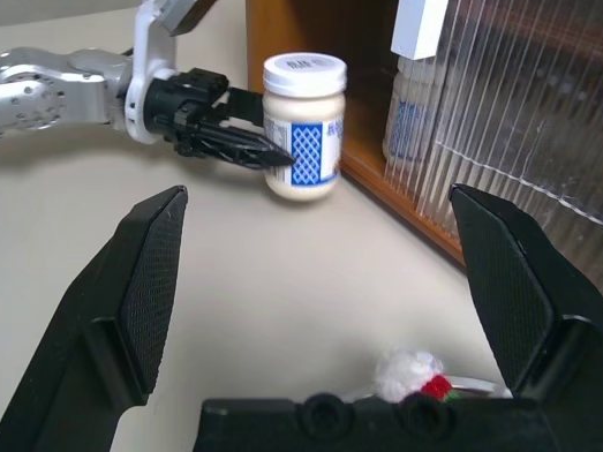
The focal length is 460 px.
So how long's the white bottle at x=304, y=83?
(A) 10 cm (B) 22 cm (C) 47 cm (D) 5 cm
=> (A) 10 cm
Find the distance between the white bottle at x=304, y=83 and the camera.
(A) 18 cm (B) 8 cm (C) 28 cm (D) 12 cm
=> (C) 28 cm
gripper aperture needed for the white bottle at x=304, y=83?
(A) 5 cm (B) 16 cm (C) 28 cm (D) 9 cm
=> (A) 5 cm
